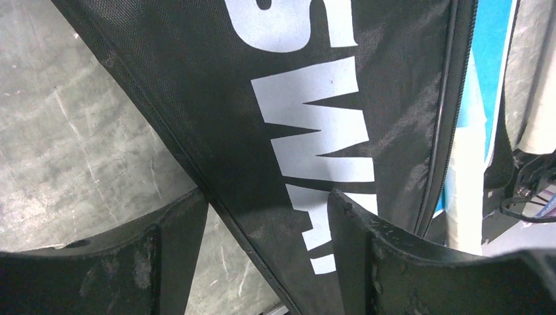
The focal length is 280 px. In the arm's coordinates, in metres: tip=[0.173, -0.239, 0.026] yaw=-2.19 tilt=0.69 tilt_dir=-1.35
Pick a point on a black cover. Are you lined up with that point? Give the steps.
Black cover: pixel (219, 63)
Where the gripper would land, going straight down: (265, 192)
Gap right in the image ≈ -0.021 m
Gap up in the image ≈ 0.065 m
Image right, in the arm's axes = (cos(yaw), sin(yaw)) = (cos(-2.19), sin(-2.19)) = (-0.580, -0.814)
Image up, in the arm's axes = (-sin(yaw), cos(yaw)) = (0.814, -0.580)
Move = gap right × image right + gap up × image up = -0.021 × (-0.580, -0.814) + 0.065 × (0.814, -0.580) = (0.065, -0.021) m
New position = tip + move = (0.173, -0.239) + (0.065, -0.021) = (0.238, -0.260) m
Length of the move = √(0.065² + (-0.021)²) = 0.068 m
Lined up (within 0.02 m)? 0.068 ≥ 0.02, so no
